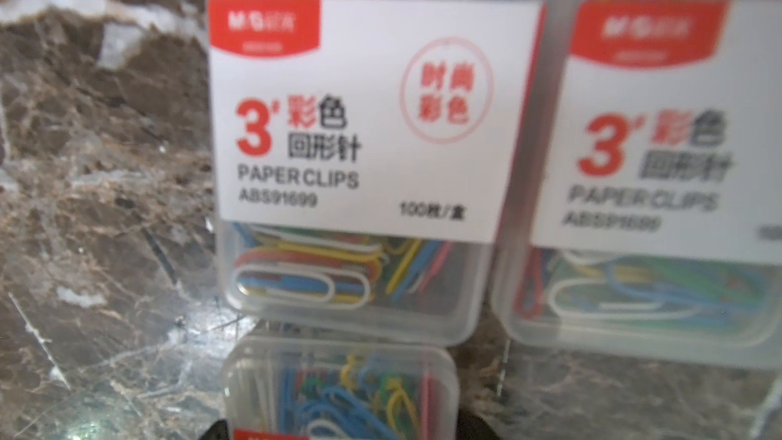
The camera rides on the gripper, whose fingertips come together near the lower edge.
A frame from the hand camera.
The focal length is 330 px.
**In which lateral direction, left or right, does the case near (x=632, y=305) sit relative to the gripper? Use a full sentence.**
In the photo, the case near (x=632, y=305) is found to the right of the gripper.

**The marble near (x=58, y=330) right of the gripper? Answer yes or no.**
No.

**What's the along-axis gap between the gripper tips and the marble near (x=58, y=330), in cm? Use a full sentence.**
The forward offset of the marble near (x=58, y=330) from the gripper's fingertips along the gripper's pointing direction is 1.9 cm.

